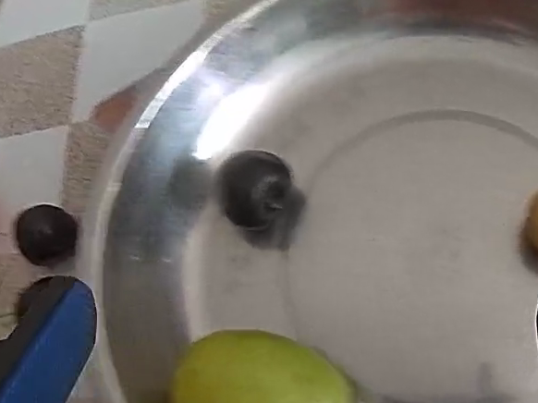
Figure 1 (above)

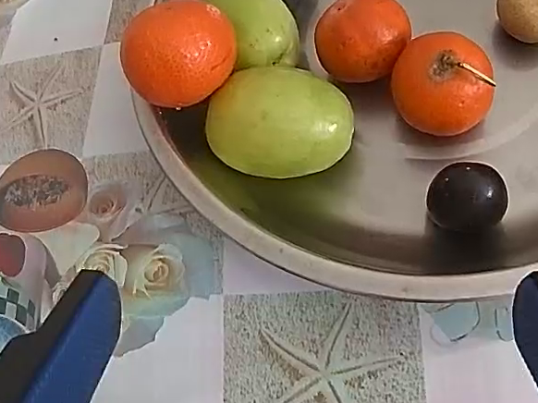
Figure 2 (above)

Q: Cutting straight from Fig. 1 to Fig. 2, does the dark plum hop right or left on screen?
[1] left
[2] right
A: [2] right
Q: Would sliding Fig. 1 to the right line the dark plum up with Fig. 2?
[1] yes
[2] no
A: [1] yes
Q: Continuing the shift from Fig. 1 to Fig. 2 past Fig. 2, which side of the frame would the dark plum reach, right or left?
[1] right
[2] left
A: [1] right
